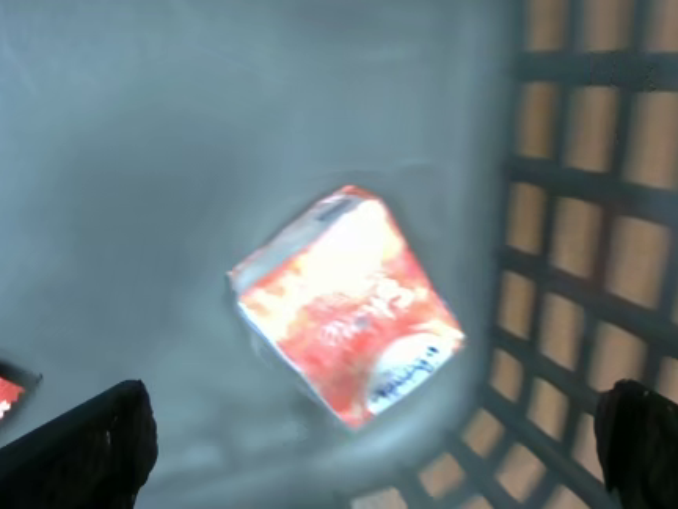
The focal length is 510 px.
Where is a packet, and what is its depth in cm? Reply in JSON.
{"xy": [339, 302], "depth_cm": 16.2}
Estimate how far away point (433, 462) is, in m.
0.21
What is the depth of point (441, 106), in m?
0.18
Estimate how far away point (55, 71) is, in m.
0.14
